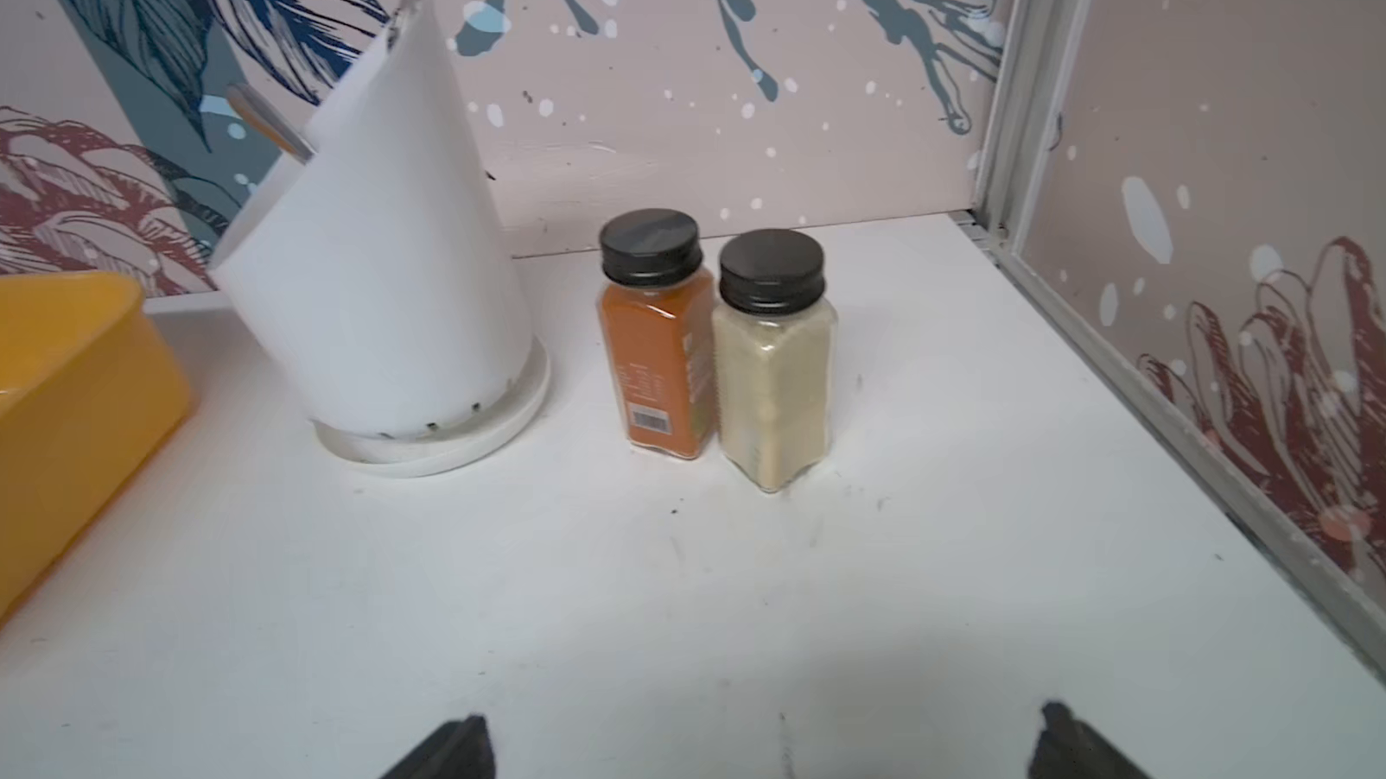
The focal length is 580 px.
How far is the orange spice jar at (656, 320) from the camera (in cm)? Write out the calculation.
Physical size ≈ 11.0 cm
Edge pixels: (653, 208), (660, 451)
Size in the image = √((660 − 653)² + (451 − 208)²) = 243 px
Distance from the camera = focal length × physical size ÷ size in the image = 580 × 11.0 ÷ 243 = 26.3 cm
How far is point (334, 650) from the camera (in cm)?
23.0
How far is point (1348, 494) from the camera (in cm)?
30.9
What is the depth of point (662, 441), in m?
0.299
